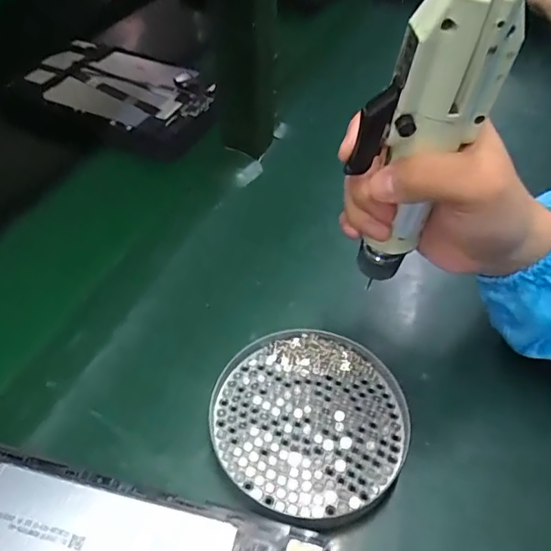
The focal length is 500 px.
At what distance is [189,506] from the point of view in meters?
0.253

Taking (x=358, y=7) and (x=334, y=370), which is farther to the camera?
(x=358, y=7)

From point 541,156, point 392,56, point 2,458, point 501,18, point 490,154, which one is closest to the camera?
point 501,18

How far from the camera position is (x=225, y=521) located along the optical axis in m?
0.249

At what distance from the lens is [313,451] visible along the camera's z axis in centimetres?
28.8

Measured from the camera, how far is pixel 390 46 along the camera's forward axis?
932 millimetres

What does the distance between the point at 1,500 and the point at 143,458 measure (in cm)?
7.5

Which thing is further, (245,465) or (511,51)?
(245,465)

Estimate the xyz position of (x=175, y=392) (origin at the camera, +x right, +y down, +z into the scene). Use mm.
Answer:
(-66, 77, 328)

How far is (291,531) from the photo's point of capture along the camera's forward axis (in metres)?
0.248

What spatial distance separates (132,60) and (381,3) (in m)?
0.466

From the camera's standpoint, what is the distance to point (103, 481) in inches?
10.25

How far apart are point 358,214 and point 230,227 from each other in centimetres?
17.3

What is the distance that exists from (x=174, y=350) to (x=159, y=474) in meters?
0.088

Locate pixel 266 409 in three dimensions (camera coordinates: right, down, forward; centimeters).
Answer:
(-0.6, 8.1, 30.3)

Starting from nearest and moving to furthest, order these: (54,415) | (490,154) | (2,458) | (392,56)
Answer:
(490,154) → (2,458) → (54,415) → (392,56)

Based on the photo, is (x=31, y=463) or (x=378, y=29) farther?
(x=378, y=29)

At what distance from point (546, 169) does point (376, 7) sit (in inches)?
17.77

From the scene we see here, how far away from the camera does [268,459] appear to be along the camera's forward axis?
0.932ft

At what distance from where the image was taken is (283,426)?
298 mm

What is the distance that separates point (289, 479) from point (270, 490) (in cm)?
1.2

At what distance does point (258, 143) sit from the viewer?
51.3 cm

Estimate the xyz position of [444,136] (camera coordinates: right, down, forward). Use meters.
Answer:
(0.074, -0.061, 0.220)
